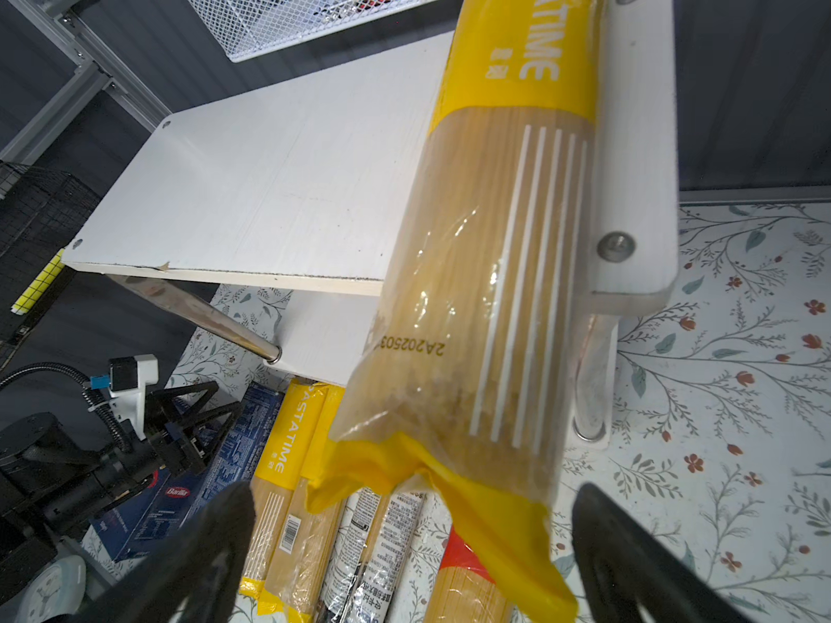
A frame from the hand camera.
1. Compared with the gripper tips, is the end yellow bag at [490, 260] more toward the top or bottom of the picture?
Top
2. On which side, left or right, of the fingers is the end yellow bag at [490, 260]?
Right
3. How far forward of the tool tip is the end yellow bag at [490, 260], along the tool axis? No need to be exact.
~4 cm
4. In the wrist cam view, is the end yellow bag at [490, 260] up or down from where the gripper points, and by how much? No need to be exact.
Up 5 cm
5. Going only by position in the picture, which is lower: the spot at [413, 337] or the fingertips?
The fingertips
